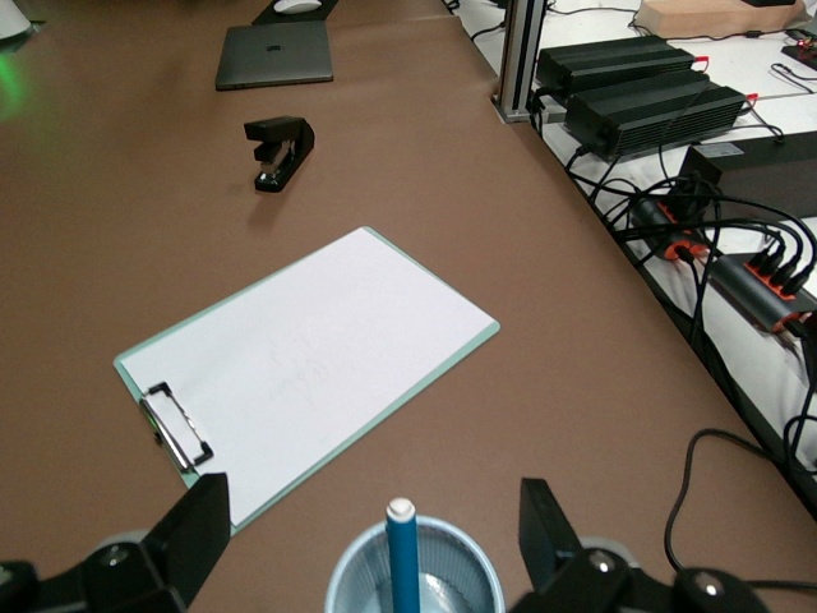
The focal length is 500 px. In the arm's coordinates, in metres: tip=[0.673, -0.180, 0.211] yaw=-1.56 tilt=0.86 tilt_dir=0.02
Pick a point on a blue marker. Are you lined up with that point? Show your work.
Blue marker: at (402, 558)
Where the gripper would land if it went straight down: (393, 588)
Gap right in the image ≈ 0.005 m
Gap up in the image ≈ 0.011 m
Image right, in the arm's axes = (cos(yaw), sin(yaw)) = (cos(-1.56), sin(-1.56)) = (0.011, -1.000)
Image up, in the arm's axes = (-sin(yaw), cos(yaw)) = (1.000, 0.011)
Move = gap right × image right + gap up × image up = 0.005 × (0.011, -1.000) + 0.011 × (1.000, 0.011) = (0.011, -0.005) m
New position = tip + move = (0.673, -0.180) + (0.011, -0.005) = (0.684, -0.185) m
Distance to move = √(0.011² + (-0.005)²) = 0.012 m
Lined up (within 0.02 m)? 0.012 < 0.02, so yes
